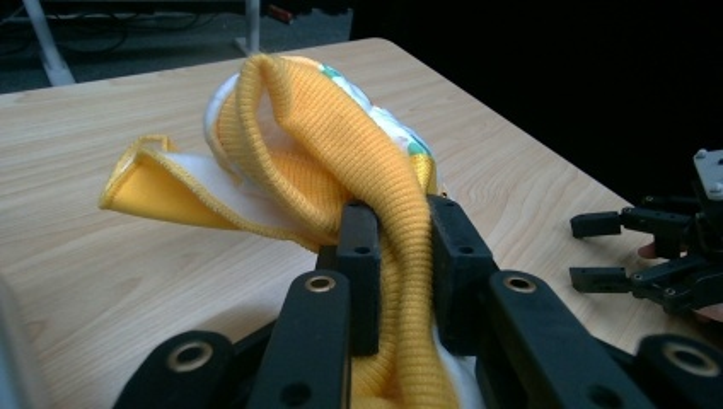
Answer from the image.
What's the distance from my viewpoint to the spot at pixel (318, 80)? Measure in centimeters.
10.3 centimeters.
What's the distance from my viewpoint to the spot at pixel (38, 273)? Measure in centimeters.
22.6 centimeters.
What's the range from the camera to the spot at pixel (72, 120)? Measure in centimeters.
31.7 centimeters.
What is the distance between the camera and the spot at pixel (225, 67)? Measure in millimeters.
426 millimeters.
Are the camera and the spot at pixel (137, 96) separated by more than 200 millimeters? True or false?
True.
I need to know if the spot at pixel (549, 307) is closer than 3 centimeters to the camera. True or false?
False.
